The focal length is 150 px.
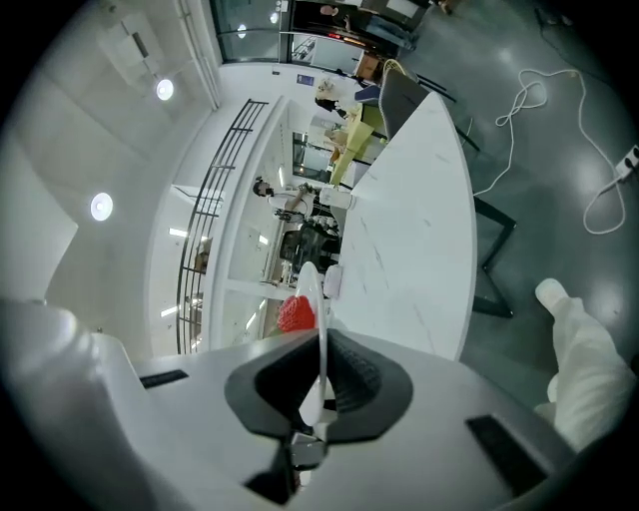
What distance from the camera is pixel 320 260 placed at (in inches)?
64.43

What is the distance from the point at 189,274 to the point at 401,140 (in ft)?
15.07

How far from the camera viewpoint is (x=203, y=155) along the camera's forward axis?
3202 millimetres

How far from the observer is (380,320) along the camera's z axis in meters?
0.36

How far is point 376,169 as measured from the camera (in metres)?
0.57

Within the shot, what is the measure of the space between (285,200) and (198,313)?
3.74 m

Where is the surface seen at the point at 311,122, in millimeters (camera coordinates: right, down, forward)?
(-410, -4617, 4180)

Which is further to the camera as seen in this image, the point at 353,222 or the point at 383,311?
the point at 353,222

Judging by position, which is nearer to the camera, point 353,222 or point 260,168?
point 353,222

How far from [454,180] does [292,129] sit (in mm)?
6888

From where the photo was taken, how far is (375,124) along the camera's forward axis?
1191 millimetres

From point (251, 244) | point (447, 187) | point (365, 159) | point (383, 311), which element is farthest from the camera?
point (251, 244)

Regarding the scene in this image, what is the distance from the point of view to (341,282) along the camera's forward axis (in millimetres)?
735

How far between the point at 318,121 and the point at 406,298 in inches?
239.86

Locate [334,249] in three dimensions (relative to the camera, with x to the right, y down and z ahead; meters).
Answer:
(0.130, -0.077, 1.617)

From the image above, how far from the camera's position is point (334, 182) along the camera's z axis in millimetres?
2213

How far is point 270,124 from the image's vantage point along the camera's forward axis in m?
3.42

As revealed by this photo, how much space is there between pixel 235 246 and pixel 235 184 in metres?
1.48

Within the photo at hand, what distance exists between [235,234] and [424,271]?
3.62 meters

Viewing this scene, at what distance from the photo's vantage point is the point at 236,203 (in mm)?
3142

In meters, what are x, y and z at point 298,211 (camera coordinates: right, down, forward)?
(-0.359, -0.652, 2.113)

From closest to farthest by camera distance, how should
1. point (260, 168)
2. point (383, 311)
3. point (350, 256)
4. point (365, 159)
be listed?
point (383, 311) → point (350, 256) → point (365, 159) → point (260, 168)

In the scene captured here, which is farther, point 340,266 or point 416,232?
point 340,266
